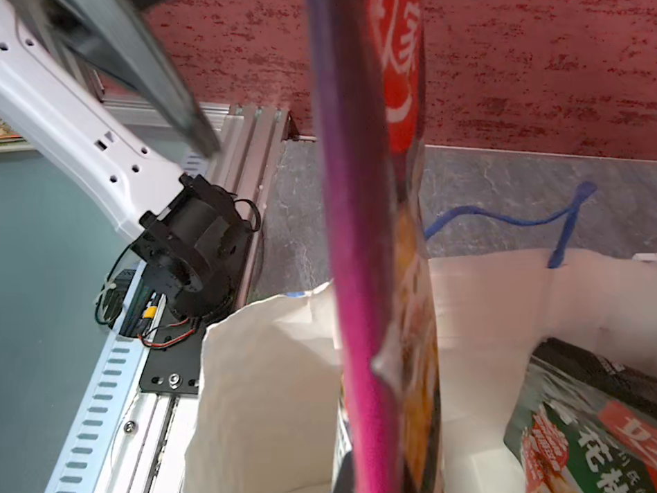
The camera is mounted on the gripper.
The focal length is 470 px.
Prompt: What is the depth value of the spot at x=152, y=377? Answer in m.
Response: Measured from the camera, the spot at x=152, y=377 is 0.473m away.

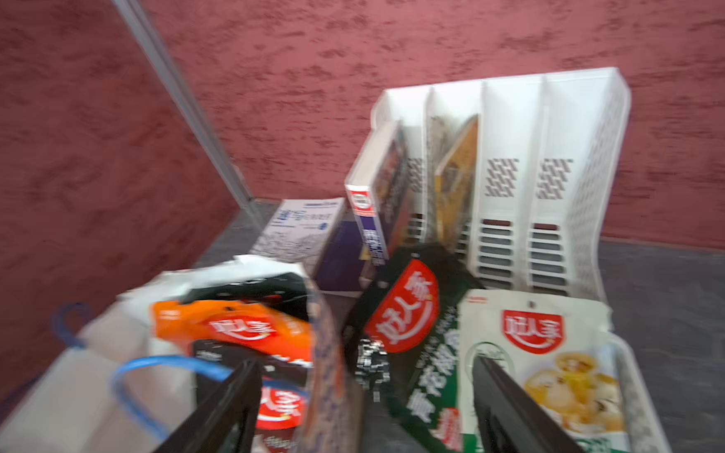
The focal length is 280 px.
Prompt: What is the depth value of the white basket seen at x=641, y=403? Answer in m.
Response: Measured from the camera, the white basket seen at x=641, y=403 is 0.291m away.

